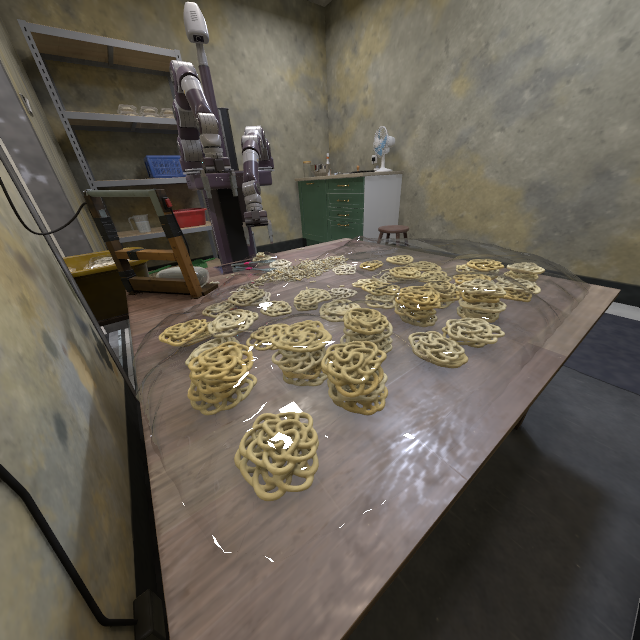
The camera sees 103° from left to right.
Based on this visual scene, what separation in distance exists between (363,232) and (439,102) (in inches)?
48.73

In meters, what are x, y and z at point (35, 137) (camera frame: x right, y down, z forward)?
(-1.443, -0.926, 1.280)

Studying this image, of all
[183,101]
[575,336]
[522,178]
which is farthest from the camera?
[522,178]

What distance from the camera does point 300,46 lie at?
2.816 metres

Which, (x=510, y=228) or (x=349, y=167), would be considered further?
(x=349, y=167)

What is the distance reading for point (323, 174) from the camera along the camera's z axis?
3.045 m

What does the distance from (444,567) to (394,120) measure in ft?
10.983

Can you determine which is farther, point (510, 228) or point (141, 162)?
point (141, 162)

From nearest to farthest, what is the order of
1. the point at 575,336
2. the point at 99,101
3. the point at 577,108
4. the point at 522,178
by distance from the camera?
the point at 575,336, the point at 577,108, the point at 522,178, the point at 99,101

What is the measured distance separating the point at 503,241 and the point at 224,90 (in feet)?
10.052

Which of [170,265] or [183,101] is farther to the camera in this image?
[170,265]

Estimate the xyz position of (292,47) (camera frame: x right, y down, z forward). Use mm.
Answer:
(-302, -2996, 2775)

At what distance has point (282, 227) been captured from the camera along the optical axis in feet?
11.360

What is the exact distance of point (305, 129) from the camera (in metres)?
3.173

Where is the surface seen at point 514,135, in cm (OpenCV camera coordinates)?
(146.5, -138.9, 190.0)

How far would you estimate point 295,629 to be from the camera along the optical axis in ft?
0.639

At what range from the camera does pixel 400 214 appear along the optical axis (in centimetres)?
289.4

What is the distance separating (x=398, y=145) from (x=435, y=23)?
0.842 metres

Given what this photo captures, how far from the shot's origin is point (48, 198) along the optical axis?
4.523 ft

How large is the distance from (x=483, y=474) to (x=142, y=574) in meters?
0.959

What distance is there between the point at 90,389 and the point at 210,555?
2.316ft

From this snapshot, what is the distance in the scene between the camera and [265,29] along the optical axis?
2.580 m

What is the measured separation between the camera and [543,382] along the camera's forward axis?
404 mm
